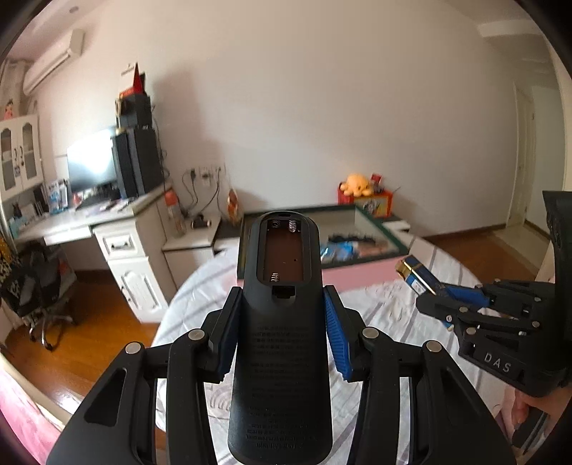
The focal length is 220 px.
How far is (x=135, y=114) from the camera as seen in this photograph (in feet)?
2.779

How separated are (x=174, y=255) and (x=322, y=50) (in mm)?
1542

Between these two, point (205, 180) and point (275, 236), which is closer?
point (275, 236)

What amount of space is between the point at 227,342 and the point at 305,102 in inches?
54.95

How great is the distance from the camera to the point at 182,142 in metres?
1.190

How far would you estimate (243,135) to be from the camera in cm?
122.0

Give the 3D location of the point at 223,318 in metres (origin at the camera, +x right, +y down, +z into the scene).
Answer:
(-0.025, 0.036, 0.087)

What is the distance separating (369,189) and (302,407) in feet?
4.406

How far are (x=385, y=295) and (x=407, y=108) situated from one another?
1.554 m

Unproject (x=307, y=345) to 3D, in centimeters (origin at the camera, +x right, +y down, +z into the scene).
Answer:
(1.2, 4.9, 8.8)

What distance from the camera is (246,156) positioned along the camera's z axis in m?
1.279

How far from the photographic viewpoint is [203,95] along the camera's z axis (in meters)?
1.082

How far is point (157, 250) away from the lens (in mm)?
1022

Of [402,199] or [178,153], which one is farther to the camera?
[402,199]

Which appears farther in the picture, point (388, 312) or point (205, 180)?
point (205, 180)

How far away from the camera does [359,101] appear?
118.2 cm

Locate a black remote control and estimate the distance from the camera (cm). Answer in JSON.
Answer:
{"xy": [282, 339], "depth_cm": 8.9}

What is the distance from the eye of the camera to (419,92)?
3.779 feet
